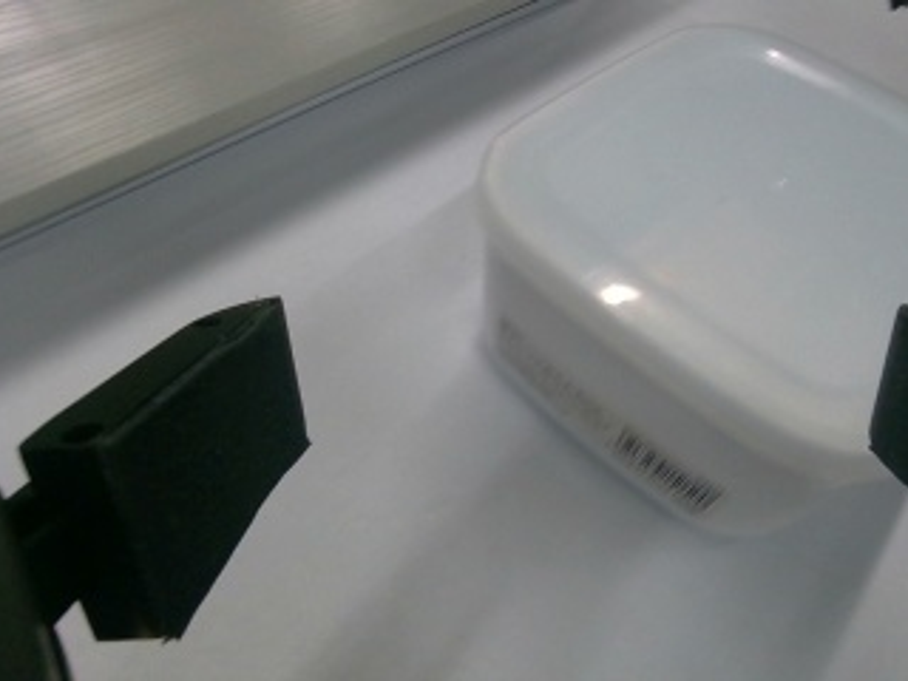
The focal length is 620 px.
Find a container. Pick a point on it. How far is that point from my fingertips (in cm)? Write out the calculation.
Where the fingertips would meet: at (600, 351), depth ~ 11.2 cm
Container: at (753, 225), depth ~ 14.5 cm
Forward = object depth - fingertip depth = 14.5 - 11.2 = 3.3 cm
Right of the fingertips ~ 3.9 cm
Down from the fingertips ~ -2.9 cm
Straight-line distance = sqrt(forward**2 + right**2 + down**2) = sqrt(3.3**2 + 3.9**2 + (-2.9)**2) = 5.9 cm
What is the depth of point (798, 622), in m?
0.153
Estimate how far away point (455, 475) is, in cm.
16.3
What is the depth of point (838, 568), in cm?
16.3
